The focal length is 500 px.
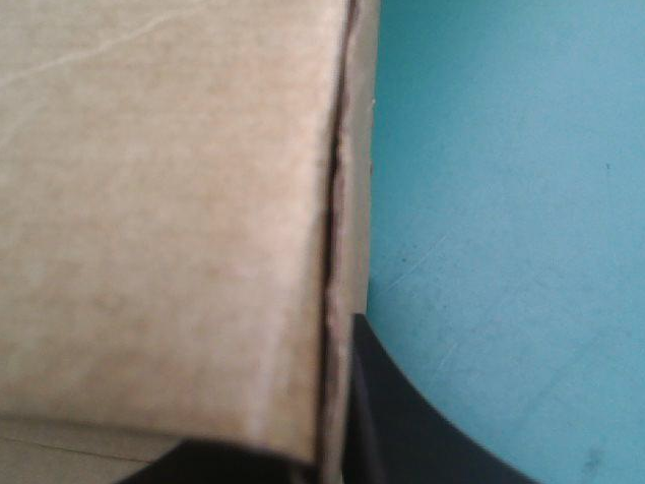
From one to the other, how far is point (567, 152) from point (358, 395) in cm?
23.3

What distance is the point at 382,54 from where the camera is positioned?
1.022ft

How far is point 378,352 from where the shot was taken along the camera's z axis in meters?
0.101

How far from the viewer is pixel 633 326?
0.235 meters

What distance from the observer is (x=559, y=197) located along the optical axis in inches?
10.28

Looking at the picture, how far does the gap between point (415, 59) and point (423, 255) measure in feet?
0.418

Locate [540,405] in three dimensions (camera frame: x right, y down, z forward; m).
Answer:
(0.098, 0.073, 0.232)

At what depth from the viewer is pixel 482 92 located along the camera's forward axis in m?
0.290

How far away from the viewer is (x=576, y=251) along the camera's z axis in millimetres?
251

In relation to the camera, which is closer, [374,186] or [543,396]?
[543,396]

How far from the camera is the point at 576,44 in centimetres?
29.0

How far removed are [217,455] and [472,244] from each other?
8.50 inches

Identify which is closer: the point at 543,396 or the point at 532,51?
the point at 543,396

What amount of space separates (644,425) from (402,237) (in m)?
0.134

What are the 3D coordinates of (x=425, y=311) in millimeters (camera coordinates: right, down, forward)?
(51, 35, 254)

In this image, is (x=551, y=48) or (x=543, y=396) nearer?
(x=543, y=396)

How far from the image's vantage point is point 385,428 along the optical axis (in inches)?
2.94

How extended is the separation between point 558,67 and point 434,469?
28.4 centimetres

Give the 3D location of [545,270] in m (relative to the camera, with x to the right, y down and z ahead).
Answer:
(0.110, 0.014, 0.250)

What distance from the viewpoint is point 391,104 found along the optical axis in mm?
298

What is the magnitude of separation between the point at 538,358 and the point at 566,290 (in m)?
0.036
